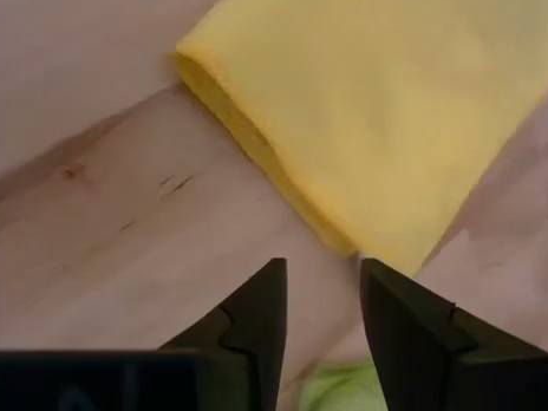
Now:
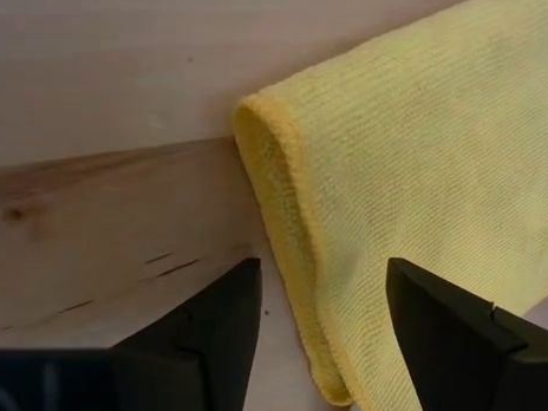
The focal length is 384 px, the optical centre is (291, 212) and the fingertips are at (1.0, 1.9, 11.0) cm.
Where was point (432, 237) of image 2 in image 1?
[372, 106]
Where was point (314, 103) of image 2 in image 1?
[224, 34]
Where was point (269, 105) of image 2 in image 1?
[194, 48]
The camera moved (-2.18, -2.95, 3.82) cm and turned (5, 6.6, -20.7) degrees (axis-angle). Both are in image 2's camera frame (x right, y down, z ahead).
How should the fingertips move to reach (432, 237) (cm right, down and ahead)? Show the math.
Same point in image 1: (372, 106)
Lens distortion: small
Without the rotation = (372, 106) rotated by (-5, -6.6, 20.7) degrees = (352, 169)
Parallax in x = 352 - 432 = -80 px
Pixels from centre = 352 - 291 = 61 px
Depth = (focal length × move right - pixels from centre × move ahead) / parallax = (384 × (-2.18) - 61 × 3.82) / (-80) = (-837.12 - 233.02) / (-80) = -1070.14 / (-80) = 13.4 cm
Right of the camera = (x - centre x) × depth / focal length = (432 - 291) × 13.4 / 384 = 4.9 cm
Down from the camera = (y - centre y) × depth / focal length = (237 - 212) × 13.4 / 384 = 0.9 cm
Offset = (right, down, depth) - fingertips = (4.9, 0.9, 13.4) - (1.0, 1.9, 11.0) = (3.9, -1.0, 2.4) cm
Between the fingers? no
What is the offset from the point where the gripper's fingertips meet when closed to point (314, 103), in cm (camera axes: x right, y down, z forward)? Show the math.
Same point in image 1: (224, 34)
Lens distortion: small
Without the rotation = (224, 34) rotated by (-5, -6.6, 20.7) degrees = (243, 51)
Parallax in x = 243 - 314 = -71 px
Pixels from centre = 243 - 291 = -48 px
Depth = (focal length × move right - pixels from centre × move ahead) / parallax = (384 × (-2.18) - (-48) × 3.82) / (-71) = (-837.12 - (-183.36)) / (-71) = -653.76 / (-71) = 9.2 cm
Right of the camera = (x - centre x) × depth / focal length = (314 - 291) × 9.2 / 384 = 0.6 cm
Down from the camera = (y - centre y) × depth / focal length = (103 - 212) × 9.2 / 384 = -2.6 cm
Offset = (right, down, depth) - fingertips = (0.6, -2.6, 9.2) - (1.0, 1.9, 11.0) = (-0.4, -4.5, -1.8) cm
Between the fingers? no
